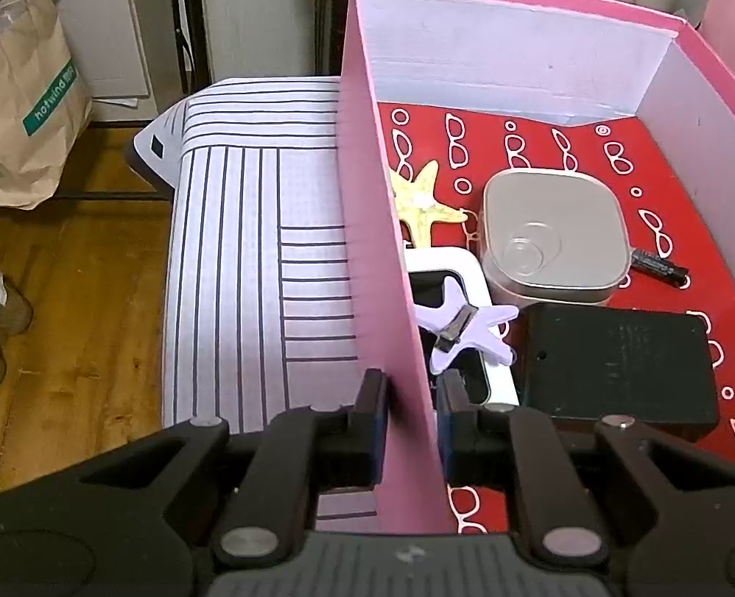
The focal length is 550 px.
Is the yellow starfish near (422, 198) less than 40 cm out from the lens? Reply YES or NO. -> YES
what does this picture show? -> it shows a black gripper over the edge of a pink box with a red glasses-print lining and a few small objects inside, next to a striped cloth and a wooden floor.
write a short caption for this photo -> a gripper straddles the wall of a pink box holding star-shaped pieces and other small items.
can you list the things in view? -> pink box, two star-shaped items, rounded square container, black box, small black cylinder, white-framed item, striped cloth, paper bag, gripper
